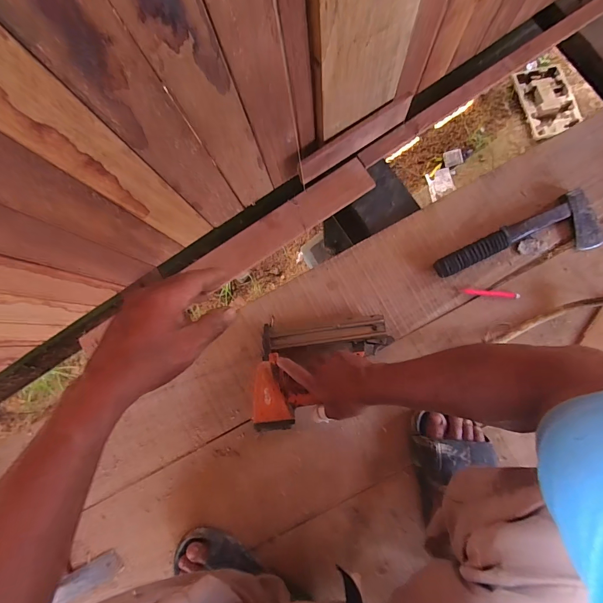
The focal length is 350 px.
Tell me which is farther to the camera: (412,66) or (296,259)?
(296,259)

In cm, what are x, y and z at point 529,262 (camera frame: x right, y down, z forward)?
(39.3, -6.8, 60.2)

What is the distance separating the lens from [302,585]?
0.578 metres

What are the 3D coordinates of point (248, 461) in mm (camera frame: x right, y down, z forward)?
(-93, 277, 604)

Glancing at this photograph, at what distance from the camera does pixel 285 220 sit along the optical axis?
25.05 inches

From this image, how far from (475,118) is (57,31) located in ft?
5.463

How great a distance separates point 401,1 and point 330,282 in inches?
15.27

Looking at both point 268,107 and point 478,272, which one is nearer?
point 268,107

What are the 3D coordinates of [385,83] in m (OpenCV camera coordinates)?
(0.127, -0.329, 0.527)

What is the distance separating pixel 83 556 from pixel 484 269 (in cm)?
85.7

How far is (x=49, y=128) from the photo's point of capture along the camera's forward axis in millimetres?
308

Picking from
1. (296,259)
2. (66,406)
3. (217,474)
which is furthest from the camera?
(296,259)

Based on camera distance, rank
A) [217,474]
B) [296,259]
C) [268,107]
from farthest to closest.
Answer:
[296,259]
[217,474]
[268,107]

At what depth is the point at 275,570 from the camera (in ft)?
1.916

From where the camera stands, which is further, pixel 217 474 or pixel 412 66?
pixel 217 474

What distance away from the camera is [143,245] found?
573mm

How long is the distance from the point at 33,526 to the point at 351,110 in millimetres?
596

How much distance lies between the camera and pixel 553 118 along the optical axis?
1.441m

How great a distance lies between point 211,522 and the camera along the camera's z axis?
0.600 metres

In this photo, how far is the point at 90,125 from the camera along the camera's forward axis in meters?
0.326

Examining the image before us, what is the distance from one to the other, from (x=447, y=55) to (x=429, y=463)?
67.2 centimetres

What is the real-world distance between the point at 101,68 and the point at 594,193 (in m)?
0.749

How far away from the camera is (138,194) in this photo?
450 millimetres
